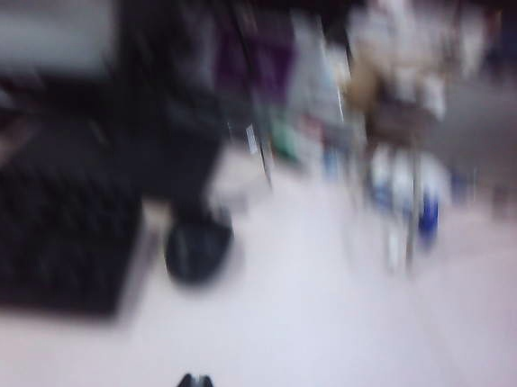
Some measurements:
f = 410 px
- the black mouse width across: 2.3 inches.
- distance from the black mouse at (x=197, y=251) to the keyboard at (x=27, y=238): 5.2 inches.
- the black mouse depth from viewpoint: 14.0 inches.
